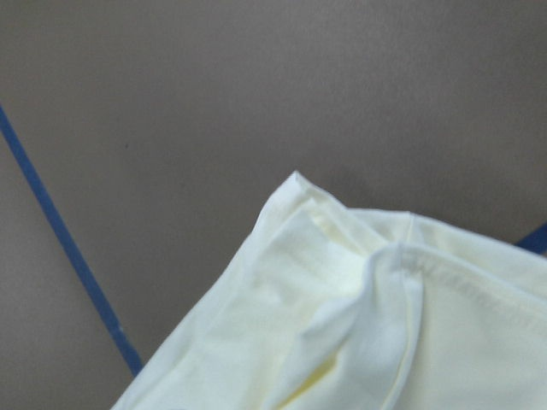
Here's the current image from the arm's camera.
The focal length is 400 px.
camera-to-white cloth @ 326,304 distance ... 19 cm
